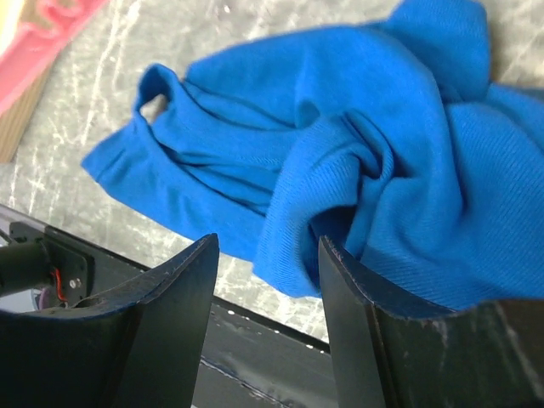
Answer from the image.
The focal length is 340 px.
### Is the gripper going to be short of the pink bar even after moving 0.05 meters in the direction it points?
Yes.

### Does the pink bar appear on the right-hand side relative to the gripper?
No.

